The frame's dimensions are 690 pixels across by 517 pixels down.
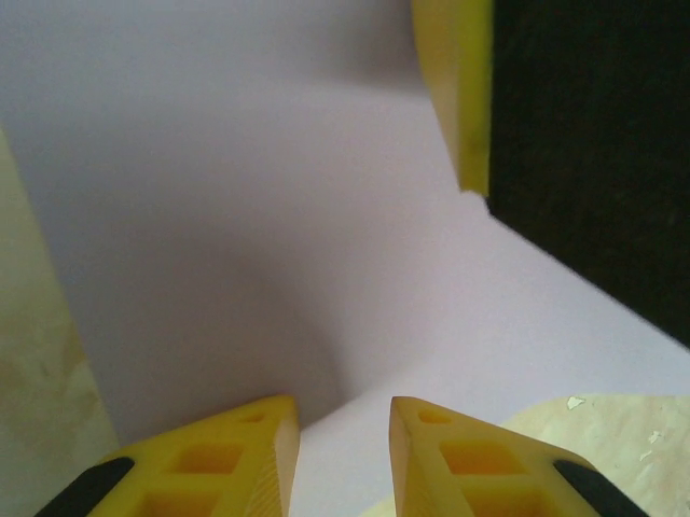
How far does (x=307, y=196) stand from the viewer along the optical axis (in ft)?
0.283

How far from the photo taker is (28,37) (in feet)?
0.197

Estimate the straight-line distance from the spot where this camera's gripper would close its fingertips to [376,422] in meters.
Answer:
0.018

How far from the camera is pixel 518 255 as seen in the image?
12.3 centimetres

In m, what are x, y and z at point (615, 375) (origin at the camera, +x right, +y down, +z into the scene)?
(0.111, 0.045, 0.168)

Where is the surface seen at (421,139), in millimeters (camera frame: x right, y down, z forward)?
(19, -28, 98)

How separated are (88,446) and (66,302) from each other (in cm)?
2.7

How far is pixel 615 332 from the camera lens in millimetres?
161

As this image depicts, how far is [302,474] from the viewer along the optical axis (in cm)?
9.9

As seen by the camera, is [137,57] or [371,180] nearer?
[137,57]

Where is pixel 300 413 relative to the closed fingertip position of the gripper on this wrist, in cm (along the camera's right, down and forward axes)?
(-0.9, 0.0, 0.2)

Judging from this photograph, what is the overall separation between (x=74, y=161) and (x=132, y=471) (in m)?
0.048

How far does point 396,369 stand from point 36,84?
0.092 meters

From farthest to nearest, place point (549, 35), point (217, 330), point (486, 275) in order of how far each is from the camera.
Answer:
point (486, 275)
point (217, 330)
point (549, 35)

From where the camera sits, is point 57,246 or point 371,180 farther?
point 371,180

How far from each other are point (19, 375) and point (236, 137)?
0.053m

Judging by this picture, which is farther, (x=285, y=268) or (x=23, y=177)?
(x=285, y=268)

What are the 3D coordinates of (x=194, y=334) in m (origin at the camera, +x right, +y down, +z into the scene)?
(-0.027, 0.014, 0.080)

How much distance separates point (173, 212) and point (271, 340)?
0.106ft

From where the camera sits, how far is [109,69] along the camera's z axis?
6.6 centimetres

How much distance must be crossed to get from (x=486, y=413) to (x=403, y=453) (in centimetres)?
6.4

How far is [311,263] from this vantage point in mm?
90

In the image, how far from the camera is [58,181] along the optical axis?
6.5cm

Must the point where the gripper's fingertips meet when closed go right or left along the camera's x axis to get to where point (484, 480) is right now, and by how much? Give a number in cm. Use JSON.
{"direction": "right", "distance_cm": 2.0}

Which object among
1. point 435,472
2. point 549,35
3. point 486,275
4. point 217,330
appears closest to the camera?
point 549,35

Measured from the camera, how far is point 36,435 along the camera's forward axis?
0.070 metres

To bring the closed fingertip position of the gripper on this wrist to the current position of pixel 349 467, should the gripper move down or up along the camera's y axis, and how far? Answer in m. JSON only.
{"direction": "down", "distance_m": 0.017}
